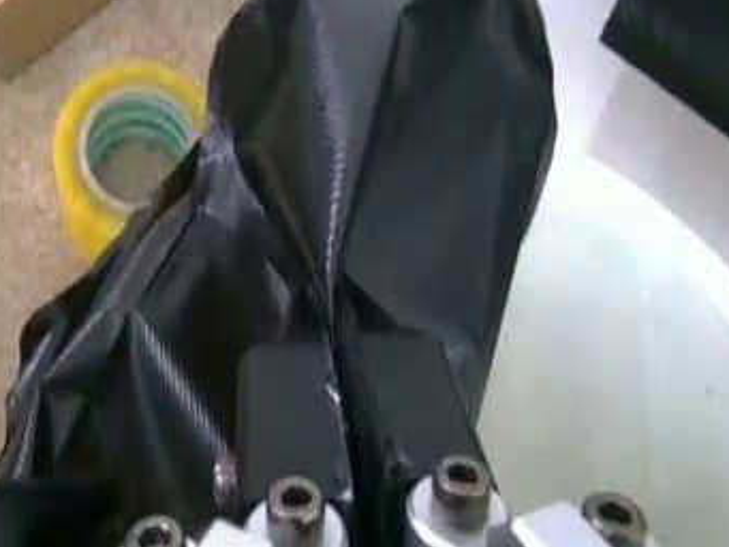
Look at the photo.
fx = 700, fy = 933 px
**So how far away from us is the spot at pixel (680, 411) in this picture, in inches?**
That's 11.1 in.

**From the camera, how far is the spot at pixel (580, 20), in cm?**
It's roughly 48.2 cm from the lens.

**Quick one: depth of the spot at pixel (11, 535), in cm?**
It's roughly 12.7 cm from the lens.

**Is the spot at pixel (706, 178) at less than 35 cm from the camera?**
No.

